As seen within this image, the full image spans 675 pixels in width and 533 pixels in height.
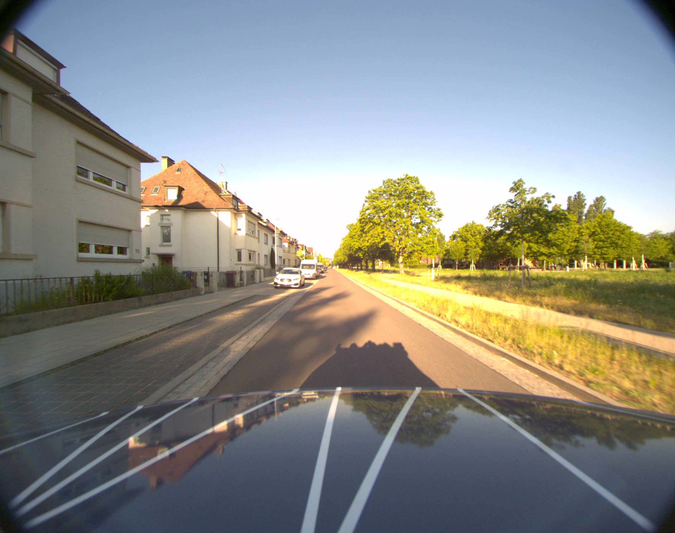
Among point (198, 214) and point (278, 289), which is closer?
point (278, 289)

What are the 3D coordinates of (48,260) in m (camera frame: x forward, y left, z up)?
(8.06, 9.87, 0.28)

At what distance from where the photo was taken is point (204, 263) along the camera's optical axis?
22.3 m

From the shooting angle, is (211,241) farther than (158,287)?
Yes

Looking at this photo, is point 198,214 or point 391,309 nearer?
point 391,309

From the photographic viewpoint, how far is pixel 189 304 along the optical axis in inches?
395

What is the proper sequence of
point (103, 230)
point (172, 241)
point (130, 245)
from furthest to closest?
point (172, 241) → point (130, 245) → point (103, 230)

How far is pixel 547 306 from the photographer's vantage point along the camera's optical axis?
7.94m

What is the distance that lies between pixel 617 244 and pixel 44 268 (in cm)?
5927

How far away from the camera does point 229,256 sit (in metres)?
22.4

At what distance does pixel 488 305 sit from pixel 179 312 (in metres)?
11.4

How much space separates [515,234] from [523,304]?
4294 millimetres

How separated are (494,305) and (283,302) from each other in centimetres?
884

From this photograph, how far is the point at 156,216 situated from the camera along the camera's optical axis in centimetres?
2147

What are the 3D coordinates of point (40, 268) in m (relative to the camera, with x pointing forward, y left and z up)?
(7.83, 9.86, 0.03)

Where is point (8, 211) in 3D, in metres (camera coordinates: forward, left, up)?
(6.52, 9.08, 1.60)

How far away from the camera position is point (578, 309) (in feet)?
23.6

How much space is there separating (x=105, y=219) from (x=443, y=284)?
1841 cm

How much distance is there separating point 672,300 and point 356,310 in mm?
10699

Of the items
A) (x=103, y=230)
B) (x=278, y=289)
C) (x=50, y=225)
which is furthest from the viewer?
(x=278, y=289)

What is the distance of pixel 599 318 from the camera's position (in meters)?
6.13

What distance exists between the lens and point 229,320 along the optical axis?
7388mm

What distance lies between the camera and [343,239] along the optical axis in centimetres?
6924
